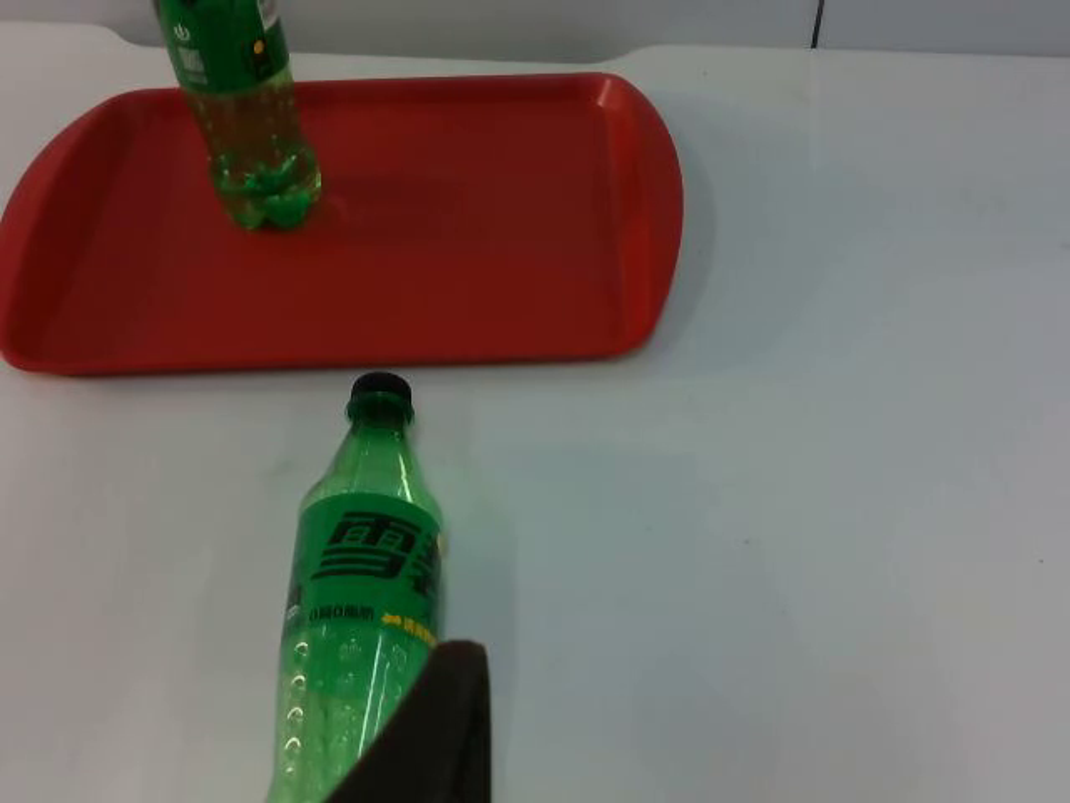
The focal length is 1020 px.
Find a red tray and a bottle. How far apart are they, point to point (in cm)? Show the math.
Red tray: at (495, 218), depth ~ 61.2 cm
Bottle: at (228, 51), depth ~ 52.2 cm
Difference across the image ~ 14.7 cm
Depth difference = 61.2 - 52.2 = 9.0 cm
Distance = sqrt(difference across the image**2 + depth difference**2) = sqrt(14.7**2 + 9.0**2) = 17.2 cm
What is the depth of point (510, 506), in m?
0.475
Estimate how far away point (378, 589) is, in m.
0.384
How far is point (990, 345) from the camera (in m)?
0.528
